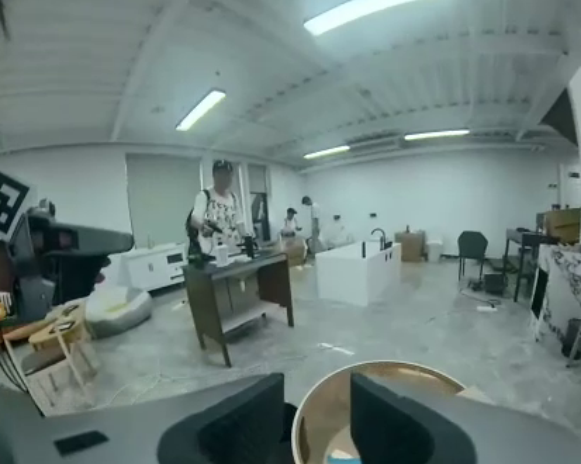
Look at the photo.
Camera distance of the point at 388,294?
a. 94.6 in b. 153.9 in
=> a
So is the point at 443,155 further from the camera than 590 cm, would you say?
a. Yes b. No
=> b
